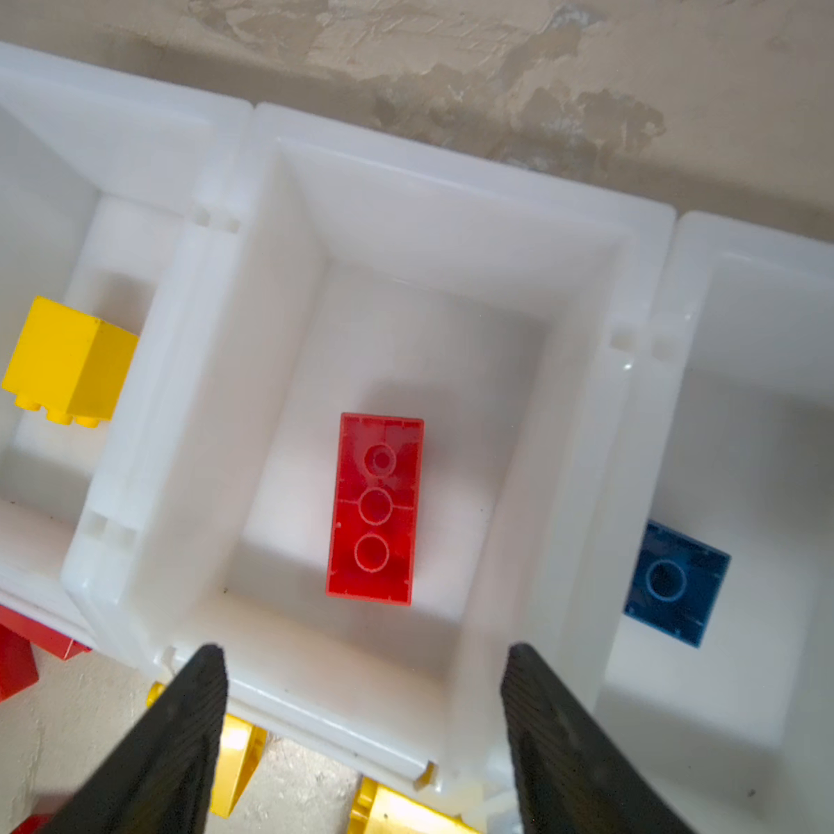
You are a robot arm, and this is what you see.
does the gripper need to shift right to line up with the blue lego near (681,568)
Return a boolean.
true
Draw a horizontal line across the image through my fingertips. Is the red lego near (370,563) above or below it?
above
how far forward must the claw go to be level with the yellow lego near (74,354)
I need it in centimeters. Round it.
12 centimeters
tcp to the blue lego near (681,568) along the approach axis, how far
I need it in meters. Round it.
0.06 meters
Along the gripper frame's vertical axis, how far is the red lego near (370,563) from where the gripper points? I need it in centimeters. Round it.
4 centimeters down
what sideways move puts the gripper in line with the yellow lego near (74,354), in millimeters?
119 millimeters left
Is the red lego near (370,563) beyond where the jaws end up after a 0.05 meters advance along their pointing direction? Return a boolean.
true
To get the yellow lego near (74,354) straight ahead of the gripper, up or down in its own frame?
up
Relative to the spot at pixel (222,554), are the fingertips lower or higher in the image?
lower
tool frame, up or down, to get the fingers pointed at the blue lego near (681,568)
down
